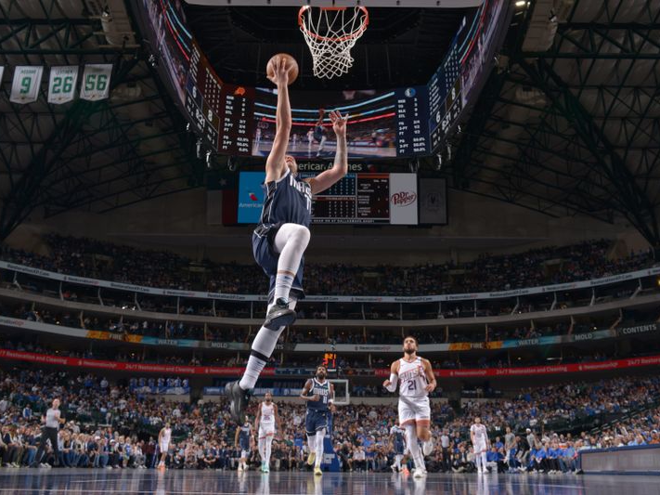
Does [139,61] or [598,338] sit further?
[598,338]

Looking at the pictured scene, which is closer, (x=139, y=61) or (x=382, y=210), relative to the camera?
(x=139, y=61)

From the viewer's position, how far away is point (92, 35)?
27.8 metres

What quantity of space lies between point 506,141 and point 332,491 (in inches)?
1340

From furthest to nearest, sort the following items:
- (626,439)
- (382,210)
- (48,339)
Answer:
(48,339), (382,210), (626,439)

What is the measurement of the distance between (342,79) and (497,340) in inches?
824

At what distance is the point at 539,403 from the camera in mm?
38198

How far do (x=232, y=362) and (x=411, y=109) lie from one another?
22045 mm

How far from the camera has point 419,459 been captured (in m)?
10.1

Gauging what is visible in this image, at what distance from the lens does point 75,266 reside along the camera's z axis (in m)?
44.6

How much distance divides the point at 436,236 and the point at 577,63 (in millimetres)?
20640

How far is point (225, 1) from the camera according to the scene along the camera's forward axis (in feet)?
39.7

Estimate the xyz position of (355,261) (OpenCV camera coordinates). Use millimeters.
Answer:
(2062, 1147, 51218)

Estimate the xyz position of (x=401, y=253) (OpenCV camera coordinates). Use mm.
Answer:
(5875, 458, 51173)

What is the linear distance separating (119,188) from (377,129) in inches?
914

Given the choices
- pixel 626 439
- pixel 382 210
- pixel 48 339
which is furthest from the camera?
pixel 48 339

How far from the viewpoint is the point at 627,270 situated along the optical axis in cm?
3990

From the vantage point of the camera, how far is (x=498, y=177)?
45159 millimetres

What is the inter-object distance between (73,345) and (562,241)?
37223 millimetres

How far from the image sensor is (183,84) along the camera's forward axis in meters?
27.0

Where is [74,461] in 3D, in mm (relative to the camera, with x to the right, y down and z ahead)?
(-9066, 7582, 21949)

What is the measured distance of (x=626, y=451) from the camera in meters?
18.5

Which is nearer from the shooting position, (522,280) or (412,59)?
(412,59)
